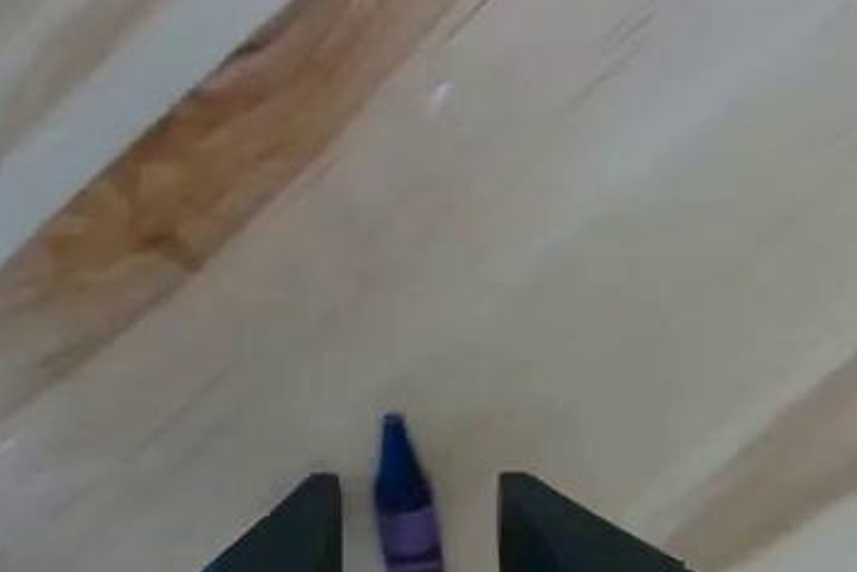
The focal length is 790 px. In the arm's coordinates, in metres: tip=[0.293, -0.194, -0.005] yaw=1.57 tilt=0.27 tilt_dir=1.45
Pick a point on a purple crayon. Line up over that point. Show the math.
Purple crayon: at (405, 500)
Going straight down, the gripper lands at: (415, 497)
Error right in the image ≈ -0.002 m
Error up in the image ≈ 0.000 m
Image right, in the arm's axes = (cos(yaw), sin(yaw)) = (cos(1.57), sin(1.57)) = (0.001, 1.000)
Image up, in the arm's axes = (-sin(yaw), cos(yaw)) = (-1.000, 0.001)
Move = error right × image right + error up × image up = -0.002 × (0.001, 1.000) + 0.000 × (-1.000, 0.001) = (0.000, -0.002) m
Goal = tip + move = (0.293, -0.194) + (0.000, -0.002) = (0.293, -0.196) m
Distance to move = √(0.000² + (-0.002)²) = 0.002 m
Lined up before moving (within 0.02 m)? 0.002 < 0.02, so yes
